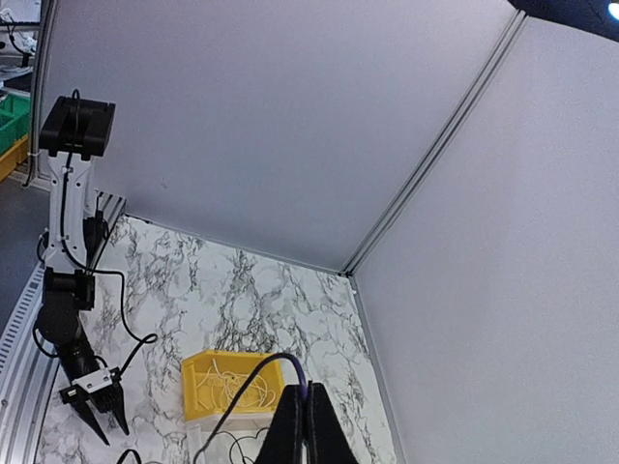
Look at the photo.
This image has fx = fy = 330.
Checking pixel (x=418, y=82) against pixel (x=255, y=190), the one with less depth is pixel (x=418, y=82).
Relative to the camera, pixel (x=568, y=147) sits at a depth of 486 millimetres.
Measured from the camera, pixel (x=53, y=439) is 351 millimetres away.
Between pixel (x=51, y=446) and pixel (x=309, y=233), the one that comes first in depth is pixel (x=51, y=446).
Pixel (x=210, y=211) sits 907 millimetres from the camera.
The segment joining pixel (x=309, y=233) and pixel (x=255, y=190) has a length of 218 millimetres.
